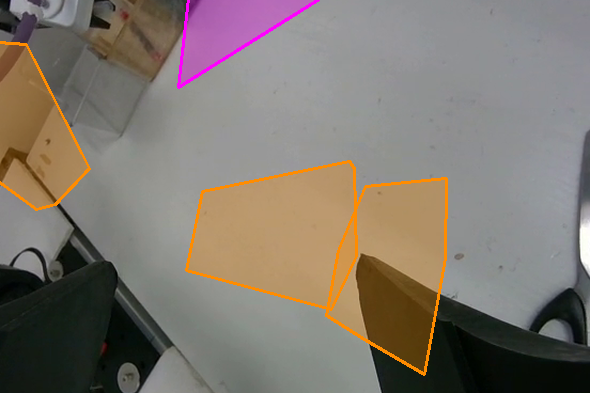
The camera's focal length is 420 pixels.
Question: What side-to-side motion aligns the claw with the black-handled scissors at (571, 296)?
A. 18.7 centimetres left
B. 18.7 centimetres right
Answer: B.

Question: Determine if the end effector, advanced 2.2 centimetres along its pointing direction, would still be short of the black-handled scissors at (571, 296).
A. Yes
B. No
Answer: A.

